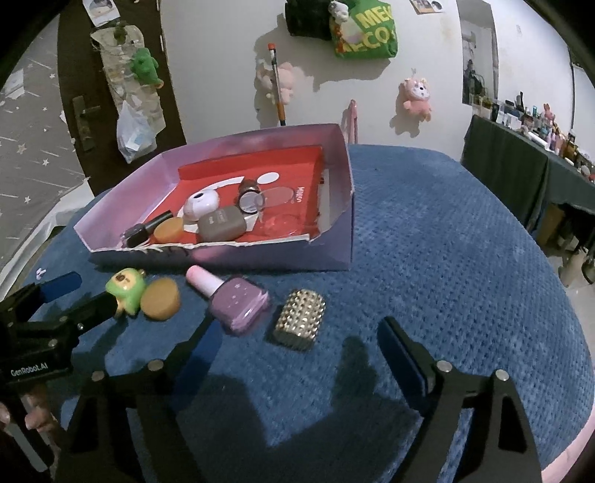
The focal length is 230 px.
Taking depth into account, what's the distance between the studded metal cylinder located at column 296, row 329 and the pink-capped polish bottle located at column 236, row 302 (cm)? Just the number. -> 4.7
